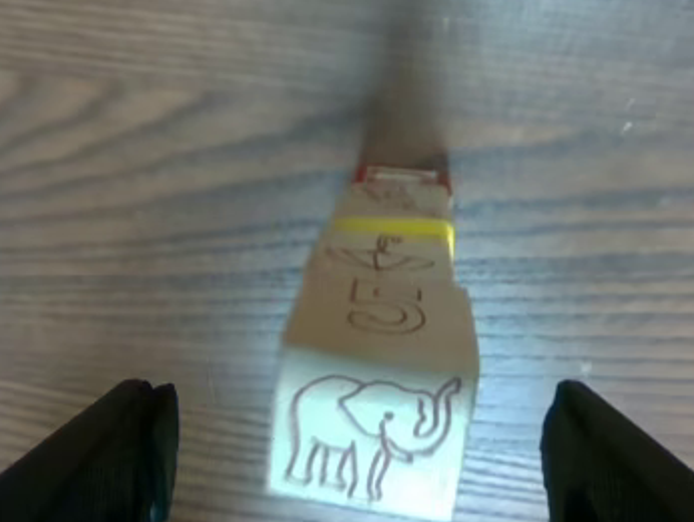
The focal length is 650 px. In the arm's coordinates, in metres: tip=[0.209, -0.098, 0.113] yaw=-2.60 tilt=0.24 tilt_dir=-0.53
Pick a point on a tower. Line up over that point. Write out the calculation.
Tower: pixel (376, 408)
Where the gripper would land: (337, 390)
Gap right in the picture ≈ 0.006 m
Gap up in the picture ≈ -0.002 m
Picture right, in the arm's axes = (cos(yaw), sin(yaw)) = (cos(-2.60), sin(-2.60)) = (-0.857, -0.516)
Picture up, in the arm's axes = (-sin(yaw), cos(yaw)) = (0.516, -0.857)
Move = gap right × picture right + gap up × picture up = 0.006 × (-0.857, -0.516) + (-0.002) × (0.516, -0.857) = (-0.006, -0.001) m
New position = tip + move = (0.209, -0.098) + (-0.006, -0.001) = (0.203, -0.099) m
Distance to move = √((-0.006)² + (-0.001)²) = 0.006 m
Already lined up (within 0.02 m)? 0.006 < 0.02, so yes
